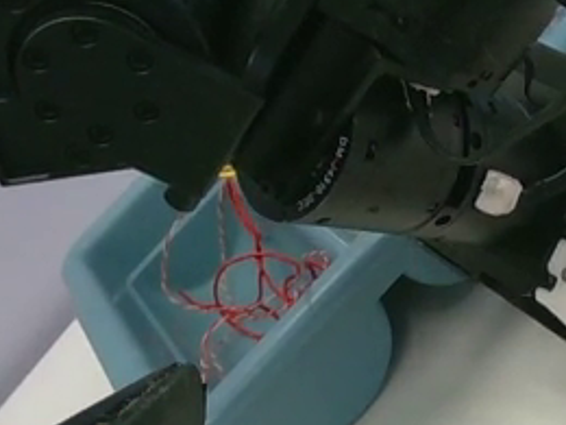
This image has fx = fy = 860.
How far back from the lens is the point at 153,216?
(A) 0.306 m (B) 0.144 m (C) 0.648 m (D) 1.372 m
(C)
Does the camera see the point at 308,308 at a greater distance than the point at 231,77?
(A) No (B) Yes
(B)
Of the point at 532,66 and the point at 310,205, which one is farther from the camera?
(A) the point at 532,66 (B) the point at 310,205
(A)
What's the depth of the point at 64,96 in this frame?
(A) 0.340 m (B) 0.148 m (C) 0.514 m (D) 0.224 m
(D)
Looking at this photo, what's the depth of the point at 38,25?
(A) 0.772 m (B) 0.214 m (C) 0.407 m (D) 1.467 m
(B)
How much is the distance from the point at 532,66 to the point at 231,77?
(A) 0.132 m (B) 0.080 m
(A)
